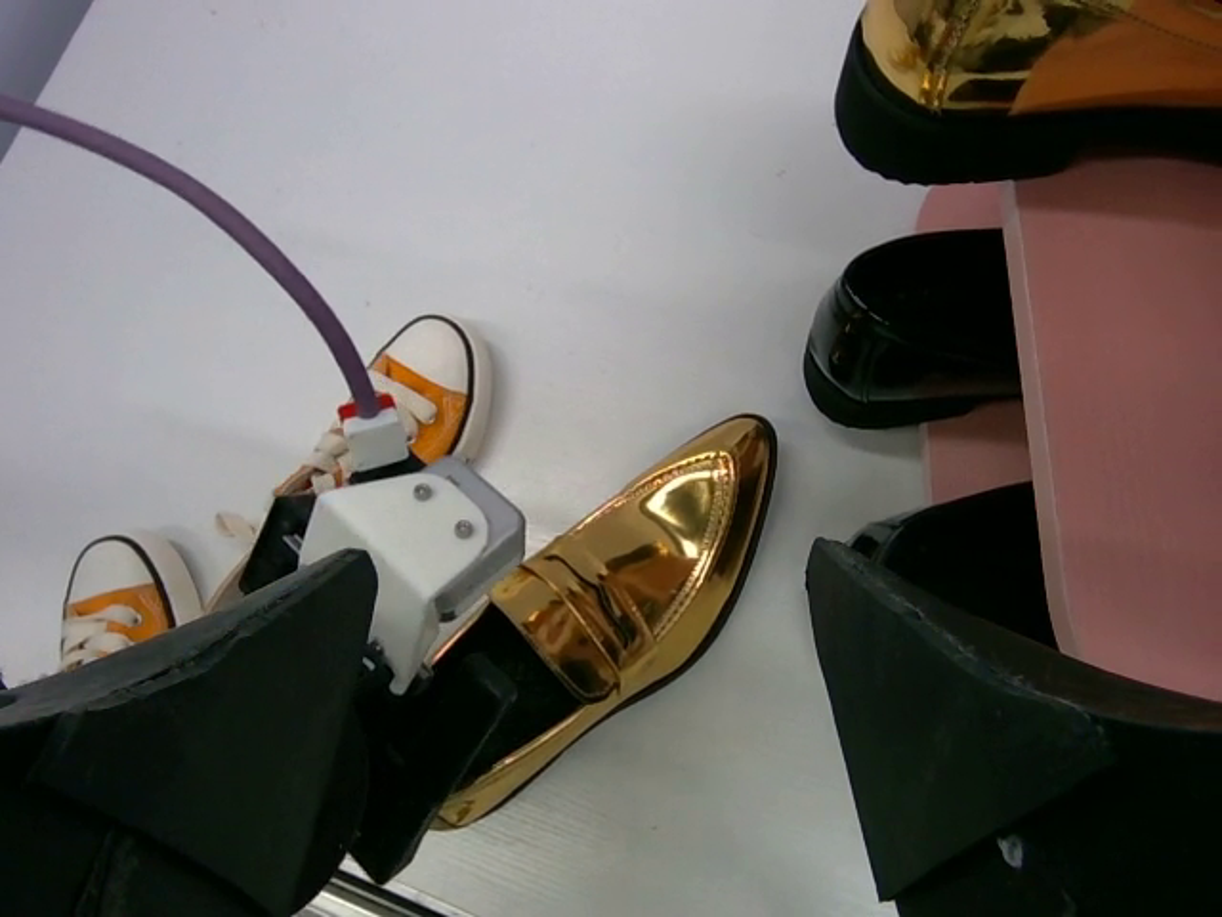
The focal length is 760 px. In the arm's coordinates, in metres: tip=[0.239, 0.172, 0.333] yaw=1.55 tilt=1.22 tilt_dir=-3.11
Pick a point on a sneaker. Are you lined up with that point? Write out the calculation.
Sneaker: at (128, 583)
Where the gripper would land if lowered vertically: (693, 674)
Gap right in the picture ≈ -0.342 m
Gap up in the picture ≈ 0.057 m
Picture right, in the arm's axes = (cos(yaw), sin(yaw)) = (cos(1.55), sin(1.55)) = (0.021, 1.000)
Picture up, in the arm's axes = (-sin(yaw), cos(yaw)) = (-1.000, 0.021)
Move = gap right × picture right + gap up × picture up = -0.342 × (0.021, 1.000) + 0.057 × (-1.000, 0.021) = (-0.064, -0.341) m
Goal = tip + move = (0.239, 0.172) + (-0.064, -0.341) = (0.175, -0.169) m
Distance to move = √((-0.064)² + (-0.341)²) = 0.347 m
Lined up (within 0.02 m)? 0.347 ≥ 0.02, so no
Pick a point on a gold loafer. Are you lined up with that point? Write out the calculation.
Gold loafer: at (621, 602)
Where the gripper would land if lowered vertically: (693, 674)
Gap right in the picture ≈ -0.031 m
Gap up in the picture ≈ 0.031 m
Picture right, in the arm's axes = (cos(yaw), sin(yaw)) = (cos(1.55), sin(1.55)) = (0.021, 1.000)
Picture up, in the arm's axes = (-sin(yaw), cos(yaw)) = (-1.000, 0.021)
Move = gap right × picture right + gap up × picture up = -0.031 × (0.021, 1.000) + 0.031 × (-1.000, 0.021) = (-0.032, -0.030) m
Goal = tip + move = (0.239, 0.172) + (-0.032, -0.030) = (0.207, 0.142) m
Distance to move = √((-0.032)² + (-0.030)²) = 0.044 m
Lined up (within 0.02 m)? 0.044 ≥ 0.02, so no
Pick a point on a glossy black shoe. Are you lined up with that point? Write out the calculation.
Glossy black shoe: at (909, 344)
Where the gripper would land if lowered vertically: (693, 674)
Gap right in the picture ≈ 0.116 m
Gap up in the picture ≈ 0.139 m
Picture right, in the arm's axes = (cos(yaw), sin(yaw)) = (cos(1.55), sin(1.55)) = (0.021, 1.000)
Picture up, in the arm's axes = (-sin(yaw), cos(yaw)) = (-1.000, 0.021)
Move = gap right × picture right + gap up × picture up = 0.116 × (0.021, 1.000) + 0.139 × (-1.000, 0.021) = (-0.137, 0.119) m
Goal = tip + move = (0.239, 0.172) + (-0.137, 0.119) = (0.102, 0.291) m
Distance to move = √((-0.137)² + 0.119²) = 0.181 m
Lined up (within 0.02 m)? 0.181 ≥ 0.02, so no
